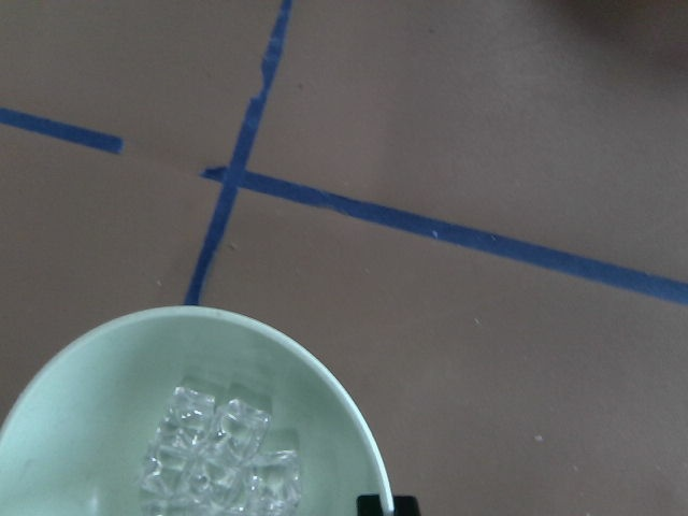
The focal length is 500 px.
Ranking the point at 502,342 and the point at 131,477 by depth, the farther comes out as the point at 502,342.
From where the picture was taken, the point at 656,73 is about 0.24 m away.
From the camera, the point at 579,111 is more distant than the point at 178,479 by 0.04 m.
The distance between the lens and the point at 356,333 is 0.25 m.
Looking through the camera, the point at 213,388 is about 0.20 m away.
